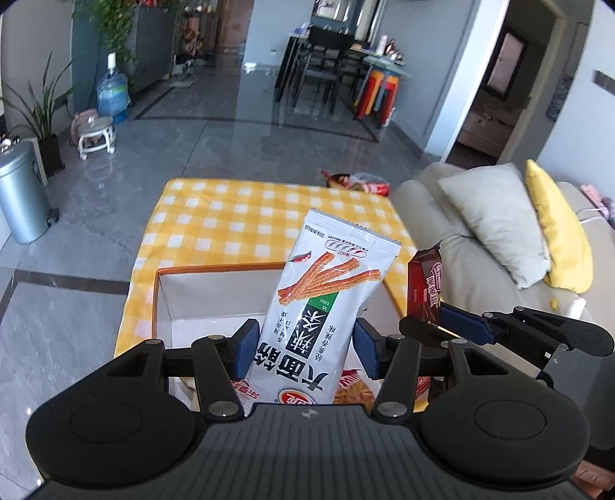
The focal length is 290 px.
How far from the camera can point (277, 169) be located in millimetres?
1606

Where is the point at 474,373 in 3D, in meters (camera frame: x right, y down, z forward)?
(0.056, 0.039, 0.080)

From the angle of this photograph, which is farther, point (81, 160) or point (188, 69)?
point (188, 69)

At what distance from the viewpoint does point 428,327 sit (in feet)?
0.55

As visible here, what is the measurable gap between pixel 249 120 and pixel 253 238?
1898mm

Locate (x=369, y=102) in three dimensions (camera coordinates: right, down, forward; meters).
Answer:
(0.555, -1.455, 2.378)

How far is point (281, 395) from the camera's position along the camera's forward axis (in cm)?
13.4

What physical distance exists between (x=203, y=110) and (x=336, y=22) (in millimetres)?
3251

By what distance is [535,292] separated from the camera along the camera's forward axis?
63.0 centimetres

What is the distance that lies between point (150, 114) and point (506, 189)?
95.29 inches

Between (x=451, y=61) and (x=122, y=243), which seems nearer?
(x=122, y=243)

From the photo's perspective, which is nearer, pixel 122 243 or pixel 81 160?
pixel 122 243

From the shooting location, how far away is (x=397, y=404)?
62mm

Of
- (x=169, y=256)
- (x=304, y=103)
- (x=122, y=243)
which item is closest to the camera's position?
(x=169, y=256)

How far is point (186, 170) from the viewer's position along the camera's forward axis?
139.8 cm

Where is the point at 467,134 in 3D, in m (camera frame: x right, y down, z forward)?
(1.869, -1.460, 2.805)

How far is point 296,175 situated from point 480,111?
286.9 cm

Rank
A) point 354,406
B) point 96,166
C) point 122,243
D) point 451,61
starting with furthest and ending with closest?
point 451,61, point 96,166, point 122,243, point 354,406

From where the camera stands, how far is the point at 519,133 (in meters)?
2.10

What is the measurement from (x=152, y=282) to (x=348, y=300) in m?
0.39

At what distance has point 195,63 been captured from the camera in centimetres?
344.4

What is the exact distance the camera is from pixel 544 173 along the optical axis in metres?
0.69

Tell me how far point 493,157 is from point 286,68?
2734mm
